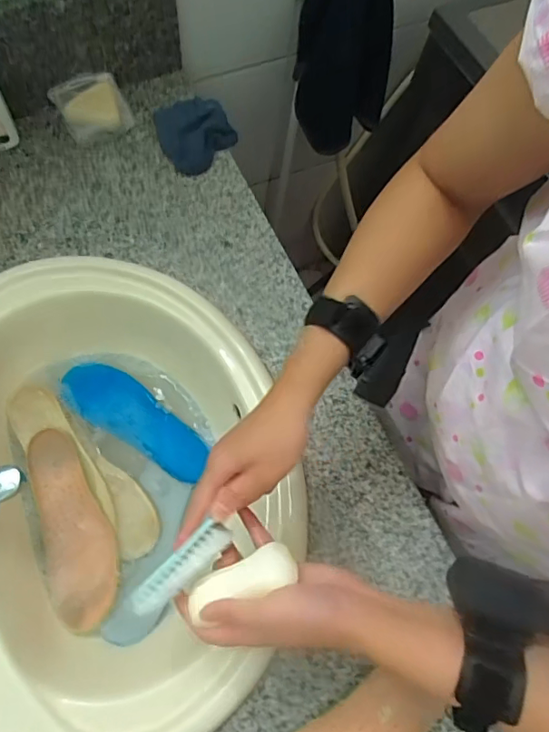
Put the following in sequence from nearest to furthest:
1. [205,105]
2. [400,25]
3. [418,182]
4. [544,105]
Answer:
[544,105], [418,182], [205,105], [400,25]

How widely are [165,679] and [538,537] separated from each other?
34.6 centimetres

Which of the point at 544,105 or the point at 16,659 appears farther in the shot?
the point at 16,659

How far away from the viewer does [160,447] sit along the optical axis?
0.631m

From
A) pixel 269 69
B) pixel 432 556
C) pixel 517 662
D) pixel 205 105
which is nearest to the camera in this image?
pixel 517 662

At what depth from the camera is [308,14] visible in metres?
0.747

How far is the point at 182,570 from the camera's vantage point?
39.3 centimetres

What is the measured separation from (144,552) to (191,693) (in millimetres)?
171

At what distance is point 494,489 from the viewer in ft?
1.447

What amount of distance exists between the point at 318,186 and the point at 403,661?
102.7 centimetres

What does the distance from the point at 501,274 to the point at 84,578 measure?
53.3 cm

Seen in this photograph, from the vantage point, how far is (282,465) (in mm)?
391

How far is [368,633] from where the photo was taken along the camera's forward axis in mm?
354

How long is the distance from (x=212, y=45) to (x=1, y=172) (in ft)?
1.291

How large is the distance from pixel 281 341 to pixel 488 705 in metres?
0.388

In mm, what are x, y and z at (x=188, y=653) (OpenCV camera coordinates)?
(-86, 276, 489)

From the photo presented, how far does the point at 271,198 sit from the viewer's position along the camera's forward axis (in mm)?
1159

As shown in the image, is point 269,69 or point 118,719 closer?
point 118,719

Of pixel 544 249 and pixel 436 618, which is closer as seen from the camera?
pixel 544 249

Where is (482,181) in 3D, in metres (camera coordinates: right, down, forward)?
(0.151, -0.138, 0.391)

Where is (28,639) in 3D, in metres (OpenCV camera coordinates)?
(-0.245, 0.270, 0.484)

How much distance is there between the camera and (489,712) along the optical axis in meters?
0.335

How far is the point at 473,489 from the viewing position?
1.558ft
